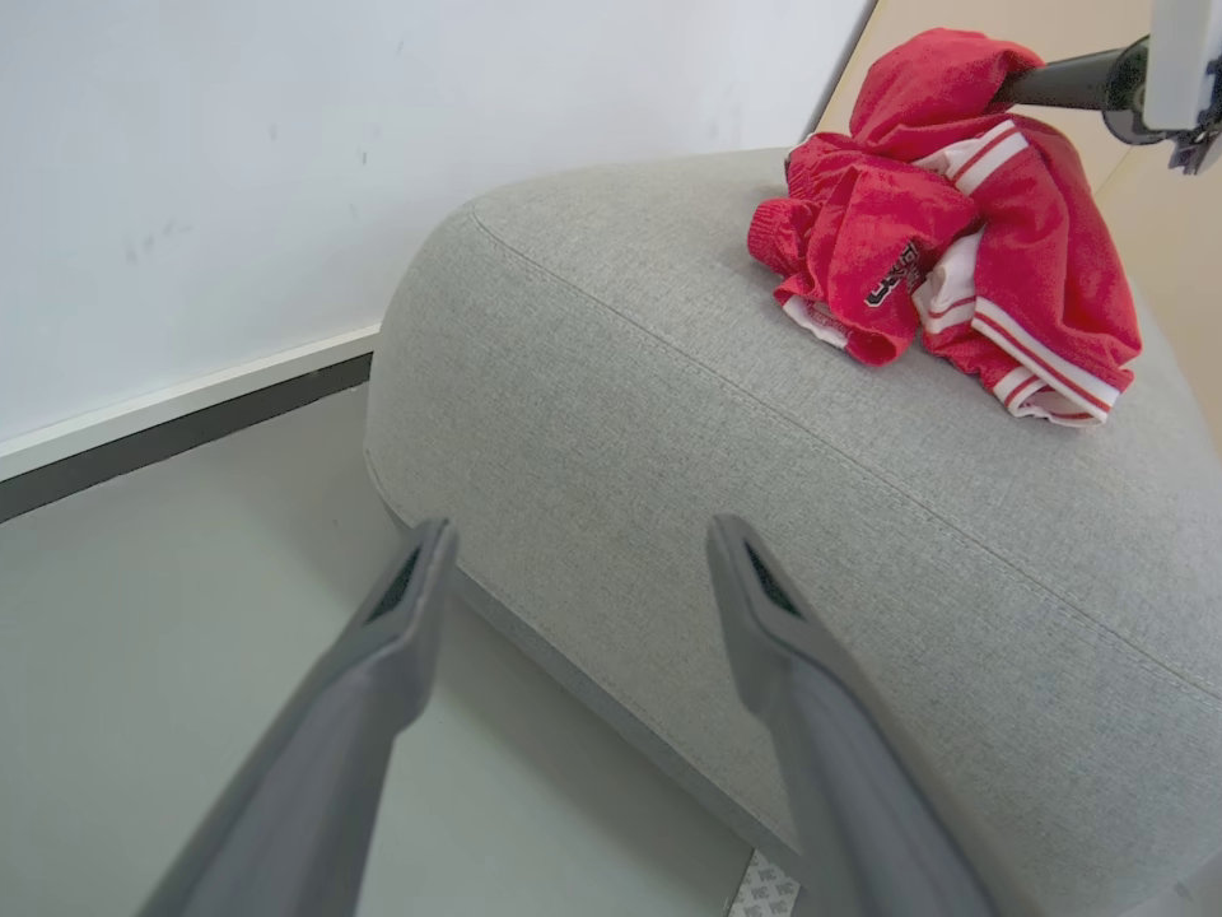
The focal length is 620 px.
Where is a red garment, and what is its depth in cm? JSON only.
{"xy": [937, 233], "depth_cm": 31.1}
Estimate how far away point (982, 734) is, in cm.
27.6
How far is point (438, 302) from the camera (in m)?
0.371
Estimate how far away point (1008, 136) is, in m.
0.299
